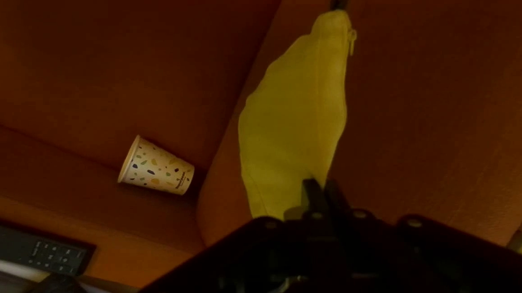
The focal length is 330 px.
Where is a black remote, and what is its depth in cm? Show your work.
Location: (5, 241)
Endpoints: (24, 265), (33, 230)
Size in pixels = √((33 - 24)² + (265 - 230)²) = 36 px
True size ≈ 4.5 cm
Depth = focal length · true size / size in pixels = 330 · 4.5 / 36 = 41.2 cm
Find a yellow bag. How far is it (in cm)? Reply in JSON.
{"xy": [292, 116], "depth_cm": 18.4}
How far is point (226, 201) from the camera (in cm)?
48.8
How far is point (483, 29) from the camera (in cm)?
27.6
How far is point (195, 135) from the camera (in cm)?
59.7
